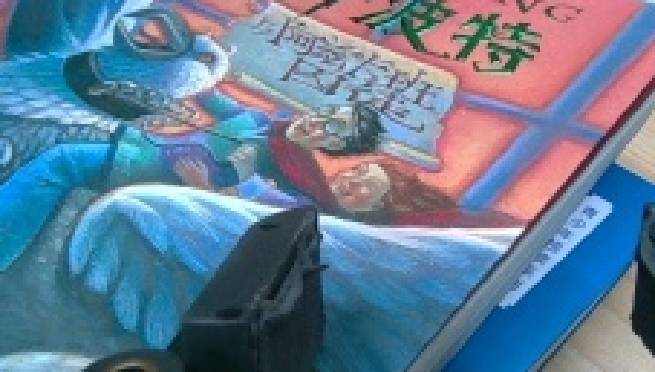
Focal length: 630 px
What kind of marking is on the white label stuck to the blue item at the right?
Printed Chinese characters
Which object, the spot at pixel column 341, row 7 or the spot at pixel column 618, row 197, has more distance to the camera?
Farther: the spot at pixel column 341, row 7
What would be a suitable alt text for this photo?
A colourful illustrated Chinese-language book lies on top of a blue item on a wooden surface, with black gripper parts in the foreground.
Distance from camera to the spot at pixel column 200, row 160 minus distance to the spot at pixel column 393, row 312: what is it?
0.035m farther.
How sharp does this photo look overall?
It looks soft and slightly blurry, with little fine detail.
